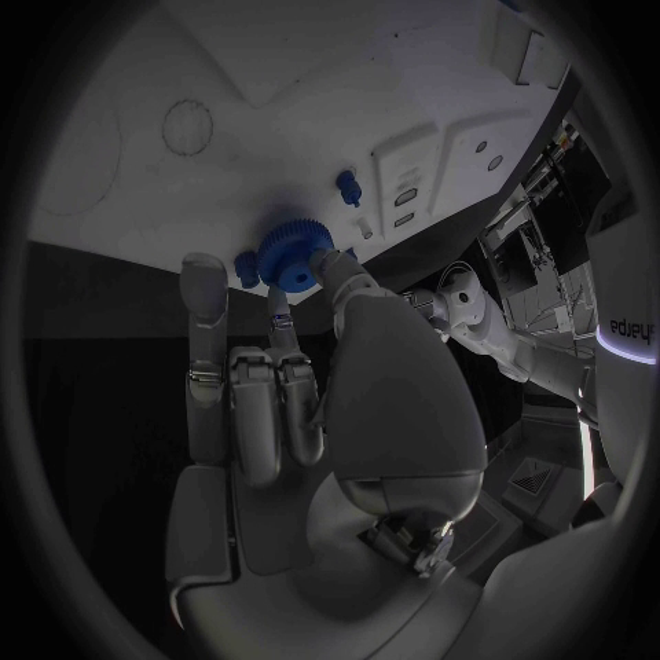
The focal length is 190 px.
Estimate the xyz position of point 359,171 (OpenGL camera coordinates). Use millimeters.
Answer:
(25, 92, -115)

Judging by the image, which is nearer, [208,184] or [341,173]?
[208,184]

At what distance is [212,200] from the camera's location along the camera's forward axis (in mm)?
87

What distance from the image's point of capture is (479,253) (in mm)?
1143

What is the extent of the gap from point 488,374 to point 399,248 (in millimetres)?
1352

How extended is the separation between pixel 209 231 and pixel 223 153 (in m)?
0.050

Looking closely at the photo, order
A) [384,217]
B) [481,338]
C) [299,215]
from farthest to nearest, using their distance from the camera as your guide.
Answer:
[481,338] → [384,217] → [299,215]

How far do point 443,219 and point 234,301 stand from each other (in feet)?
1.034

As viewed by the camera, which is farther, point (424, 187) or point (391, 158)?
point (424, 187)

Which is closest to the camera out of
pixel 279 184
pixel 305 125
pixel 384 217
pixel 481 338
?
pixel 305 125

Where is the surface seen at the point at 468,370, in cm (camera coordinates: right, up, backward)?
(105.4, -24.8, -111.0)

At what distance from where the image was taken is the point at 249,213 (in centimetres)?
11.0

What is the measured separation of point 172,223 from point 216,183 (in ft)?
0.117

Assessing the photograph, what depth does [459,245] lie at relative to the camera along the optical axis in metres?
0.408

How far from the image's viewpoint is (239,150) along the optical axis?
7.1 centimetres

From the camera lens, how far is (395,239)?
0.241 meters

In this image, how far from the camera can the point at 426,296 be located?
0.950 feet

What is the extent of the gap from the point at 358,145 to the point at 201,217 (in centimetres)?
10.6

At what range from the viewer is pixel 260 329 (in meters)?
0.346

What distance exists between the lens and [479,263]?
113.8 centimetres

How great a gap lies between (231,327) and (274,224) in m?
0.198

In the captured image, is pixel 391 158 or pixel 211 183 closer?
pixel 211 183

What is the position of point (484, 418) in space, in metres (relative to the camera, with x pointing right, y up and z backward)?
(1.187, -0.539, -1.008)
